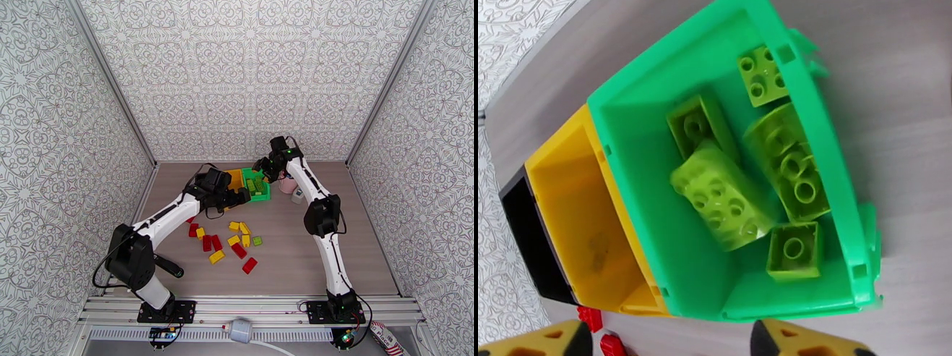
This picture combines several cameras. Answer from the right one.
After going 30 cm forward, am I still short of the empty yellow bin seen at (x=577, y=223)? no
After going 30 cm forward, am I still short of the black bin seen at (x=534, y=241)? no
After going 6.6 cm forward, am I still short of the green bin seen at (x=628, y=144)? yes
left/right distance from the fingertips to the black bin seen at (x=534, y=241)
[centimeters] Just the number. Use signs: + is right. -17.8
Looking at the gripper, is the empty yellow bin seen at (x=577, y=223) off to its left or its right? left
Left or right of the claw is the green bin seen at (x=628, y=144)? left
